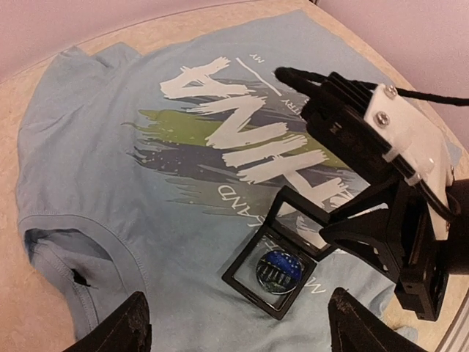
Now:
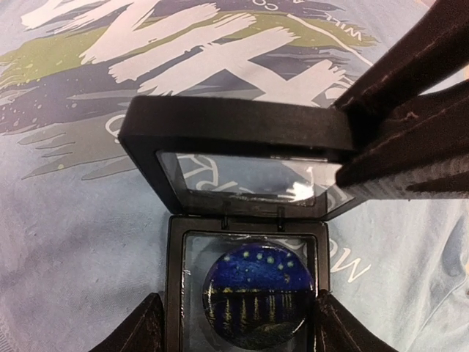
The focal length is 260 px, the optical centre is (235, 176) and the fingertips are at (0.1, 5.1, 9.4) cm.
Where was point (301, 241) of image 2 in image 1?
[303, 264]
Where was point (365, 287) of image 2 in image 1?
[319, 299]
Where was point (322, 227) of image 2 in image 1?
[314, 263]
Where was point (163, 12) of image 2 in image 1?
[256, 123]
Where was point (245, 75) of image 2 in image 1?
[292, 180]
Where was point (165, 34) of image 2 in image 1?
[255, 141]
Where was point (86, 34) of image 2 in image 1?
[208, 122]
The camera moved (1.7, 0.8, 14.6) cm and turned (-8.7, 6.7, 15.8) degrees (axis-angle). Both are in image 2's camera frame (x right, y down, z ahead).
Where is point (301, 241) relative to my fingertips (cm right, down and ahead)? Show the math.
In image 1: (303, 264)
Lens distortion: too large to triangulate
Depth ≈ 10.7 cm
Right of the camera ≈ 2.9 cm
Down from the camera ≈ 2.8 cm
From the fingertips = (right, down, depth) − fingertips = (2.9, 2.8, 10.7) − (0.1, 5.1, 9.4) = (2.8, -2.3, 1.3) cm
Would the fingertips close on that exact spot? no
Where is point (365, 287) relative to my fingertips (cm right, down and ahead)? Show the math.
In image 1: (319, 299)
Lens distortion: significant, but it mostly cancels in the depth
Without the rotation = (319, 299) rotated by (8.7, -6.7, -15.8) degrees = (306, 230)
Parallax in x = 306 − 365 = -59 px
Pixels from centre = 306 − 235 = 71 px
Depth = (focal length × move right − pixels from centre × move ahead) ÷ parallax = (260 × 1.7 − 71 × 14.6) ÷ (-59) = (442 − 1036.6) ÷ (-59) = -594.6 ÷ (-59) = 10.1 cm
Right of the camera ≈ 6.0 cm
Down from the camera ≈ 5.1 cm
From the fingertips = (right, down, depth) − fingertips = (6.0, 5.1, 10.1) − (0.1, 5.1, 9.4) = (5.9, 0.0, 0.7) cm
Would the fingertips close on that exact spot? no
